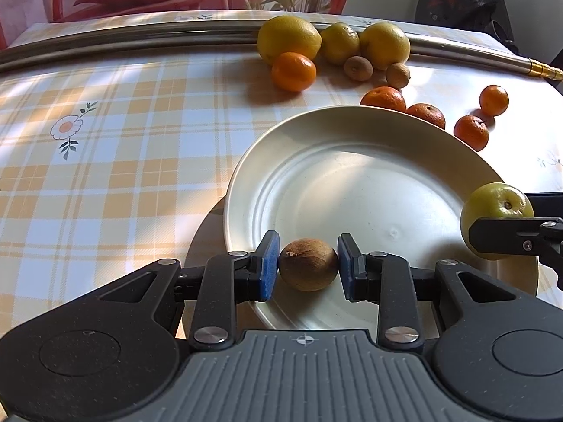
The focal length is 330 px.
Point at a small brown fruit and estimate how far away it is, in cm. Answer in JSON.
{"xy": [309, 264], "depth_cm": 13.4}
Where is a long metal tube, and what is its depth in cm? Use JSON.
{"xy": [117, 44], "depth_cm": 29.1}
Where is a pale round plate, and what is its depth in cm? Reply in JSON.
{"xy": [355, 182], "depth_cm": 21.8}
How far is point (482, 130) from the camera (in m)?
0.257
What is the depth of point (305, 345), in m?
0.058
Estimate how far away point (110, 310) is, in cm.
6.2
